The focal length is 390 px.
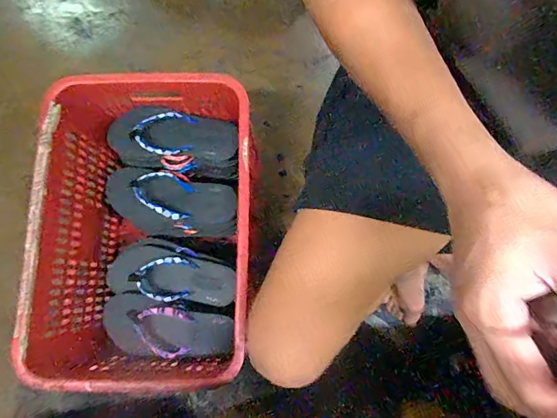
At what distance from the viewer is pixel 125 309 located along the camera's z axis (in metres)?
0.698

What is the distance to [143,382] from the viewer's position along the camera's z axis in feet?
2.050

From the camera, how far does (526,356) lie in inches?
7.38

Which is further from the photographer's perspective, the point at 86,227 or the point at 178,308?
the point at 86,227

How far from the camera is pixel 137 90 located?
2.397 ft

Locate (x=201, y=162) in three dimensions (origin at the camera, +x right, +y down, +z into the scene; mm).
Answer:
(-153, -94, 784)

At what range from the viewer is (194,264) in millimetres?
762

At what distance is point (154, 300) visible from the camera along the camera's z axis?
71.7 cm

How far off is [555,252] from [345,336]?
1.012ft

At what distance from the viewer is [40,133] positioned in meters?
0.676

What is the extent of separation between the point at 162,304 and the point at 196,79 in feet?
1.335

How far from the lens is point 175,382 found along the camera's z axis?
623 millimetres

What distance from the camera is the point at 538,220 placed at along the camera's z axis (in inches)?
8.04

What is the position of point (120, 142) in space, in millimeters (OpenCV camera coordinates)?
(-313, -131, 775)

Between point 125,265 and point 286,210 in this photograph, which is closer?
point 286,210

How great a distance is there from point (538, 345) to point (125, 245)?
758mm

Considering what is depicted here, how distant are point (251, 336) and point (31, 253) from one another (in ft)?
1.371

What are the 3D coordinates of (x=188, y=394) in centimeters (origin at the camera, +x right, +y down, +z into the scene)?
(-13.9, 28.7, 60.7)

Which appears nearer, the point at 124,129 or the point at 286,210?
the point at 286,210

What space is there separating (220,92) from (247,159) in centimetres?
18.2

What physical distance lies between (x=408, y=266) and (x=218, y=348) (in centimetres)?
41.1
